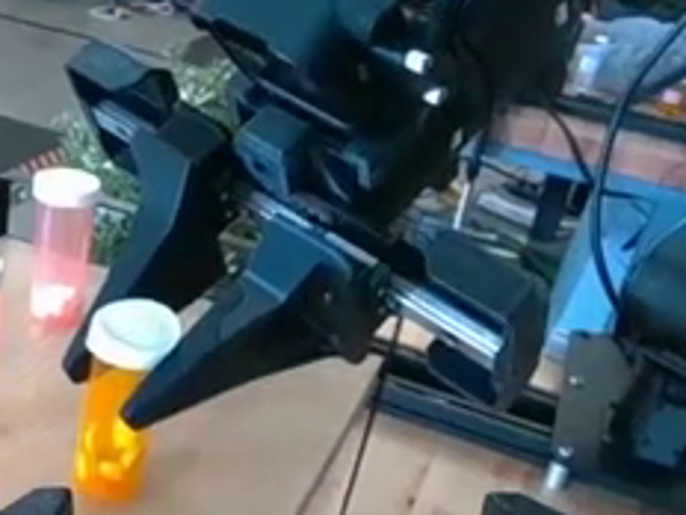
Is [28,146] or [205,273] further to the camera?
[28,146]

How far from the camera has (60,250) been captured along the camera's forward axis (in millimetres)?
380

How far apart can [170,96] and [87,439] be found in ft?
0.409

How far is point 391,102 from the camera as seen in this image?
29.8 cm

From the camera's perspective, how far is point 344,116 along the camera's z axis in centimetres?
29.1

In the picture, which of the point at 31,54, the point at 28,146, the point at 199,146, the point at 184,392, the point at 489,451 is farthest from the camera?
the point at 31,54

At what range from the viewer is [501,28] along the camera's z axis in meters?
0.313

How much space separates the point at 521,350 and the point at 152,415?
0.118m

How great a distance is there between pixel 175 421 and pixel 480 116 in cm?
14.9

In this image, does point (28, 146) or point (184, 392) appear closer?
point (184, 392)

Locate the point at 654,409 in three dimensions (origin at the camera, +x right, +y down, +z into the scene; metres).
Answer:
(0.194, 0.098, 0.629)

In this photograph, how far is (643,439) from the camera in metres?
0.633

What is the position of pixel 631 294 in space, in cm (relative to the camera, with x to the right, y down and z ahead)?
(17.7, 2.5, 63.0)

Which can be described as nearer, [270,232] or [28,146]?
[270,232]

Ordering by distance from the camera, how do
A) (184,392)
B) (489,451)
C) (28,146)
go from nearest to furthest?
1. (184,392)
2. (489,451)
3. (28,146)

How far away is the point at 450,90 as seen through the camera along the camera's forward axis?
0.304 m

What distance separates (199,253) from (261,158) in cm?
4.1

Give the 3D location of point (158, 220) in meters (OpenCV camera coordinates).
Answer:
(-0.061, -0.012, 0.311)

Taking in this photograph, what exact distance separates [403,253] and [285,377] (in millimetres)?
99

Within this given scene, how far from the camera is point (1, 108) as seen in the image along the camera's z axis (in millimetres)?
3777

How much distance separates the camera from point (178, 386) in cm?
28.6

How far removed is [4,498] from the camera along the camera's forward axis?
28.5 centimetres

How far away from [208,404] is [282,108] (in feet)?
0.389
